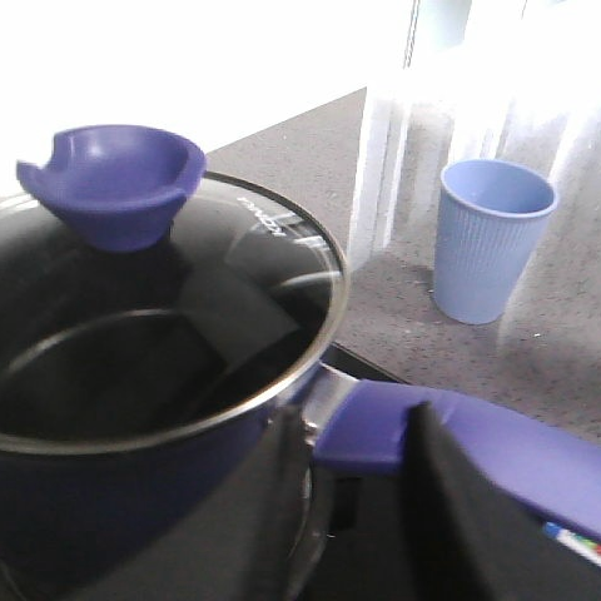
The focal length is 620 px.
<question>Compared with the spot now at the image centre, does the pale blue cup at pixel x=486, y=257 slip out of the picture later or earlier when the camera turns left?</question>
<answer>earlier</answer>
<question>Scanning the camera image from right to left, does the pale blue cup show up later than the gripper?</question>
<answer>no</answer>
